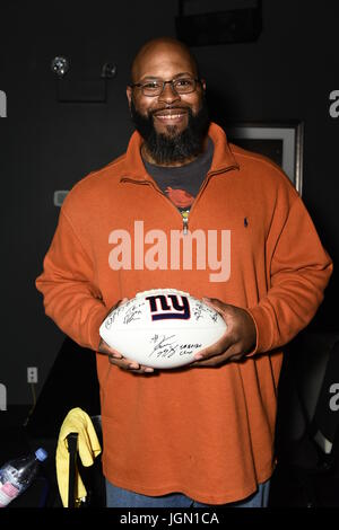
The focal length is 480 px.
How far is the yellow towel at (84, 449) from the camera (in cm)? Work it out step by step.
Endpoints: (80, 408), (65, 507)
True size ≈ 28.0 cm
Apparent size = √((80 - 65)² + (507 - 408)²) = 100 px
Distance = focal length × true size / apparent size = 480 × 28.0 / 100 = 134.4 cm
